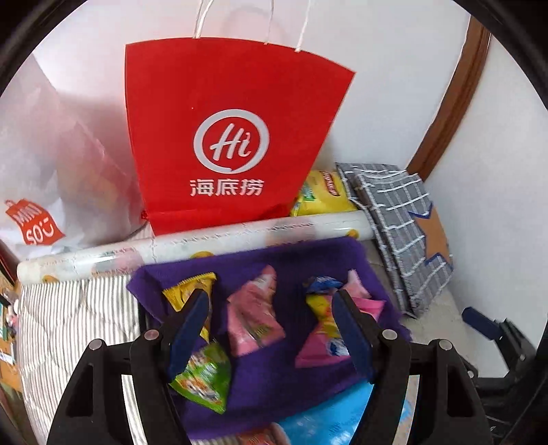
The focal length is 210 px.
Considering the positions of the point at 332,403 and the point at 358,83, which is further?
the point at 358,83

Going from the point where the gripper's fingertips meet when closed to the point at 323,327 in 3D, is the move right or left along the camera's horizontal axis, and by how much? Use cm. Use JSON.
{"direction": "right", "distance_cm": 6.1}

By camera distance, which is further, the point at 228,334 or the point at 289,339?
the point at 289,339

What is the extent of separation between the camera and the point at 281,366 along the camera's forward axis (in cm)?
22.1

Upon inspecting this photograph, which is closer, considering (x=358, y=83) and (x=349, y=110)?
(x=358, y=83)

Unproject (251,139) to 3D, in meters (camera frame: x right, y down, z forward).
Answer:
(-0.021, -0.110, 0.215)

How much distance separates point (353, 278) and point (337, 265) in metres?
0.034

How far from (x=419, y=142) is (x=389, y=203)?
28.7 centimetres

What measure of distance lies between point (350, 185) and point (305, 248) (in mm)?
198

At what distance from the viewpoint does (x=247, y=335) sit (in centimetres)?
20.7

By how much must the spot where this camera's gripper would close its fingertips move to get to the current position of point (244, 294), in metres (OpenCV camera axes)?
(-0.028, 0.027, 0.090)

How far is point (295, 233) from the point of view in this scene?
30.2 cm

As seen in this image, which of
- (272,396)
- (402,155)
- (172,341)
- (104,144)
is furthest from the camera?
(402,155)

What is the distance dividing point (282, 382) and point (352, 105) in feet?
1.557

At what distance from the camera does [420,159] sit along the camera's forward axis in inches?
19.09

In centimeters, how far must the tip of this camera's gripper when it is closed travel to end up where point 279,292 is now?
15.9

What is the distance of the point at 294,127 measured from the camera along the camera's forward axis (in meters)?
0.213

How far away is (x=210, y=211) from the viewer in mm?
288

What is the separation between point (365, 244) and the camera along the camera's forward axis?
1.292 ft

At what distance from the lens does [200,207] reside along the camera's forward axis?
278 mm

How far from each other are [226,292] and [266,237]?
91mm

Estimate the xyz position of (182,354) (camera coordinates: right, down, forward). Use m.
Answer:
(-0.036, 0.048, 0.072)

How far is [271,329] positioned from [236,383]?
0.279ft

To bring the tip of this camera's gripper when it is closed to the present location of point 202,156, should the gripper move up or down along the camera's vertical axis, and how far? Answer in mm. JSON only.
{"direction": "up", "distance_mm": 126}

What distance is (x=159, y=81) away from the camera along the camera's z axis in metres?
0.129

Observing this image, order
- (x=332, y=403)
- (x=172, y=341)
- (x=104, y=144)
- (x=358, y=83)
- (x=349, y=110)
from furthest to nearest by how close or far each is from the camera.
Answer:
(x=349, y=110)
(x=358, y=83)
(x=104, y=144)
(x=332, y=403)
(x=172, y=341)

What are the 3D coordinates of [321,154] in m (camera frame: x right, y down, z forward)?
(0.108, -0.178, 0.415)
